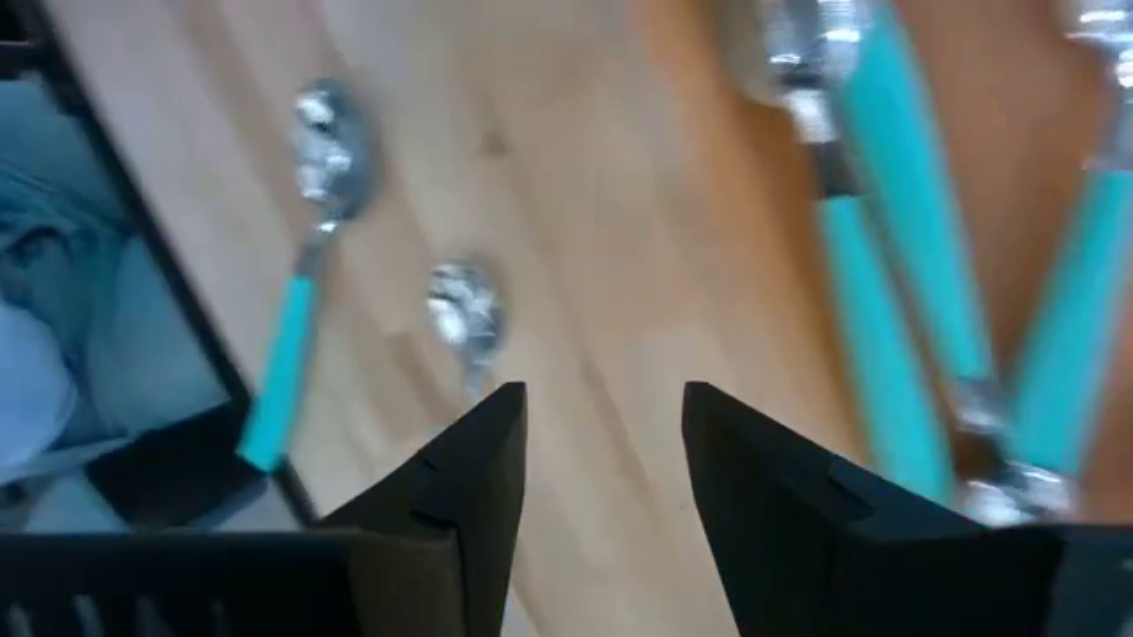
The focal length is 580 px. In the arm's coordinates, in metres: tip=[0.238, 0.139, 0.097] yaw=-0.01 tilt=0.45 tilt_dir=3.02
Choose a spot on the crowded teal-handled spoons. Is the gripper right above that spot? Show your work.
Crowded teal-handled spoons: pixel (850, 230)
Going straight down, the gripper lands at: (724, 297)
Offset right in the image ≈ 0.035 m
Offset up in the image ≈ 0.025 m
Image right, in the arm's axes = (cos(yaw), sin(yaw)) = (cos(-0.01), sin(-0.01)) = (1.000, -0.010)
Image up, in the arm's axes = (-sin(yaw), cos(yaw)) = (0.010, 1.000)
Move = offset right × image right + offset up × image up = 0.035 × (1.000, -0.010) + 0.025 × (0.010, 1.000) = (0.035, 0.025) m
Goal = tip + move = (0.238, 0.139) + (0.035, 0.025) = (0.273, 0.164) m
Distance to move = √(0.035² + 0.025²) = 0.043 m
Lined up (within 0.02 m)? 0.043 ≥ 0.02, so no
